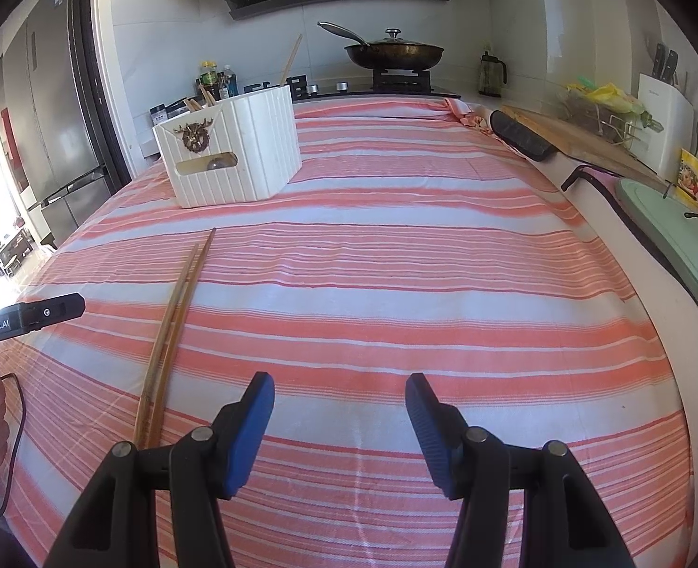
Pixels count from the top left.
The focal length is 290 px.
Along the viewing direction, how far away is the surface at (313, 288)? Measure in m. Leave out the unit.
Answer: 0.199
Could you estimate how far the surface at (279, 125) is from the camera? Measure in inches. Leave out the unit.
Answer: 11.7
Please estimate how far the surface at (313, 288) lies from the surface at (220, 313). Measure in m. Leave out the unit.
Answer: 0.069
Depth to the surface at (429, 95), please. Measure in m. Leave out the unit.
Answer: 0.642
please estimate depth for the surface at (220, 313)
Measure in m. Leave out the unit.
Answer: 0.187
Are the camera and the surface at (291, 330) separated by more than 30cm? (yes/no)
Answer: no
